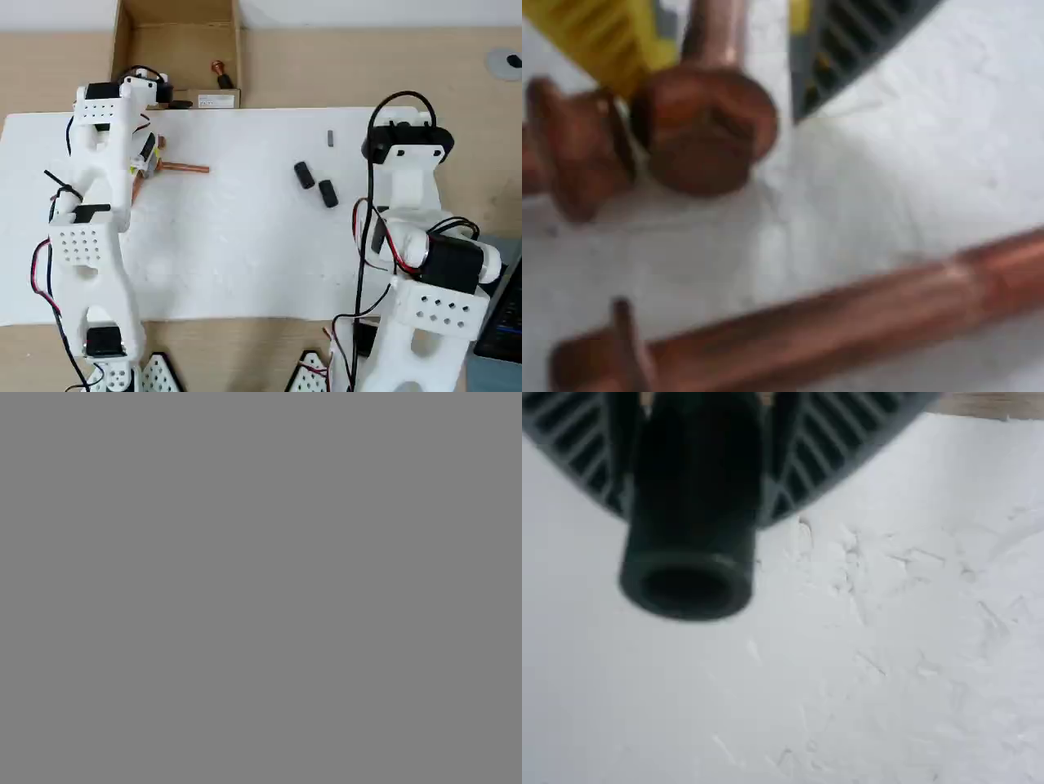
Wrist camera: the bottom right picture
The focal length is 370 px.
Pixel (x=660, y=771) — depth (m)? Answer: 0.266 meters.
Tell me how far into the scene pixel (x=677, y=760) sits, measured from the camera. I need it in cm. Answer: 26.5 centimeters.
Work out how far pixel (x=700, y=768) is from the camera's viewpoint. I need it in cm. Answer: 26.4 centimeters.
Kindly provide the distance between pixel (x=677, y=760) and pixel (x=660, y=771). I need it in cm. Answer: 1.5 centimeters.
